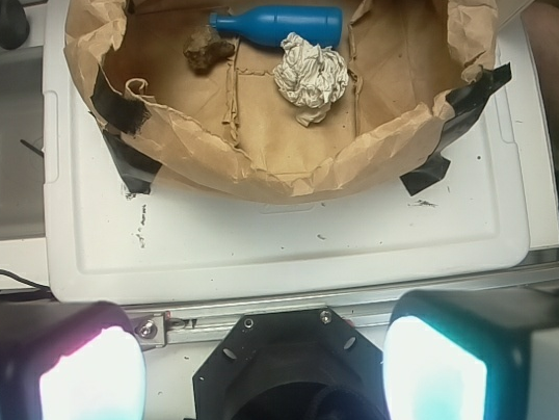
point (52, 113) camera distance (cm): 27.8
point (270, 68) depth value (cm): 28.9
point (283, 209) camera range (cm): 28.4
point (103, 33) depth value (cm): 17.4
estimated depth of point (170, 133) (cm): 16.3
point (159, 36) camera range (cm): 28.2
